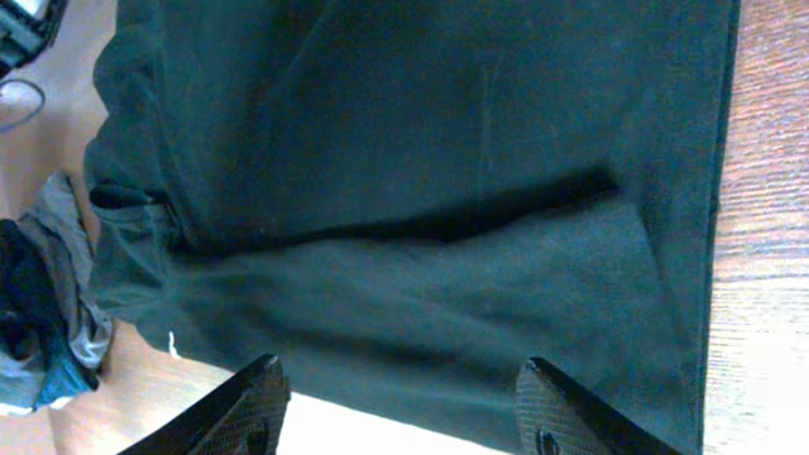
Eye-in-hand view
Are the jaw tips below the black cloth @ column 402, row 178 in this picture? yes
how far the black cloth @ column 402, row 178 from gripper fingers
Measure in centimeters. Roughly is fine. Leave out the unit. 17
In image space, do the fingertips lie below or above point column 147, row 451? above
